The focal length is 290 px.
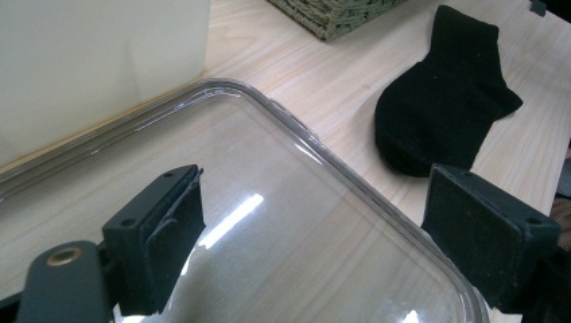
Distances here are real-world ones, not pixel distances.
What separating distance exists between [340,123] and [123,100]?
0.422 feet

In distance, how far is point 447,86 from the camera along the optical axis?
23.8 centimetres

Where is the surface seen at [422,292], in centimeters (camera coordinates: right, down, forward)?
(6.8, 6.5, 14.3)

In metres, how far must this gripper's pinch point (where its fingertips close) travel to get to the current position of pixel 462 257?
0.054

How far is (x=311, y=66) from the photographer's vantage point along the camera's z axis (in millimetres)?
220

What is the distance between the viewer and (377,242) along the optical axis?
6.02 inches

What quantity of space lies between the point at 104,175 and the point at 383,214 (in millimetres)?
145

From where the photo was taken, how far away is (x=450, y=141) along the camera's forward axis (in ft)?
0.662

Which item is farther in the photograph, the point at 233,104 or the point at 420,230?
the point at 233,104

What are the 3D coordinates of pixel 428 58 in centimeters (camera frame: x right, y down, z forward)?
(13.1, -9.3, 26.2)

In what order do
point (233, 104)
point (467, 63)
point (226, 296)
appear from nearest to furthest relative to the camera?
1. point (226, 296)
2. point (233, 104)
3. point (467, 63)

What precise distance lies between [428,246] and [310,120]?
0.331 ft

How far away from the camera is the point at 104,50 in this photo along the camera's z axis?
121 millimetres

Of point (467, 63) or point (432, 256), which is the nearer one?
point (432, 256)

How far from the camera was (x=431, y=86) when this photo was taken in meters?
0.233

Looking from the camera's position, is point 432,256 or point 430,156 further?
point 430,156

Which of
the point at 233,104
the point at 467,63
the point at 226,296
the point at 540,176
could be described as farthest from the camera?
the point at 467,63

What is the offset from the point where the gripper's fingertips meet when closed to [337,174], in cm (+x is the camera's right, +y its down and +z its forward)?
(2.0, 0.1, 5.9)

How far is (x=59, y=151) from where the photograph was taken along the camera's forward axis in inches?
5.41

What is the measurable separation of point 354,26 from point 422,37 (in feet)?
0.256

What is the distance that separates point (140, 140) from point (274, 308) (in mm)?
107

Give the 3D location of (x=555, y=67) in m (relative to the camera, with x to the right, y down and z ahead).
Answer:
(0.297, -0.102, 0.318)

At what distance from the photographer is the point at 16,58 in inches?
3.93

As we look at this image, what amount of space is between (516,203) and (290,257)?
0.094 m

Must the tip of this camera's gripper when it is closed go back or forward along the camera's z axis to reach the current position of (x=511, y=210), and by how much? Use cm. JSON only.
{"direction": "back", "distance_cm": 4.5}

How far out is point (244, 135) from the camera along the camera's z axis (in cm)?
17.1

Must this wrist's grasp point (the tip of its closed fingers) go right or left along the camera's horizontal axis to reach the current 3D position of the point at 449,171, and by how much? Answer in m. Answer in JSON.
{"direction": "right", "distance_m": 0.038}
